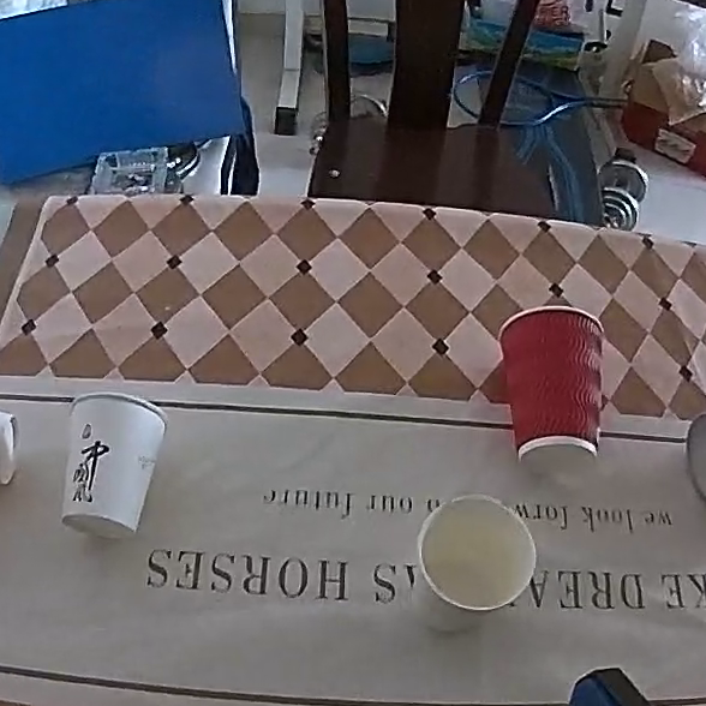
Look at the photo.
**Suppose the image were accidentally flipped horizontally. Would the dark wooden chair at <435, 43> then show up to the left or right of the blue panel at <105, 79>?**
left

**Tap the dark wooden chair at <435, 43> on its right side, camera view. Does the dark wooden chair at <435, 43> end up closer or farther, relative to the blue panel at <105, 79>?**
closer

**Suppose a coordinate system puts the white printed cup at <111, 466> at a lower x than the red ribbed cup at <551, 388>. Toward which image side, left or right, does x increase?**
right

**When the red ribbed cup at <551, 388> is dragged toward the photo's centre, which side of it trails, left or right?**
right

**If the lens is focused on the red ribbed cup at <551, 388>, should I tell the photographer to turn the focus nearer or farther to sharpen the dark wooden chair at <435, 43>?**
farther

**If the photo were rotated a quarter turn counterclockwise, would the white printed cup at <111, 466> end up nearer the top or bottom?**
bottom

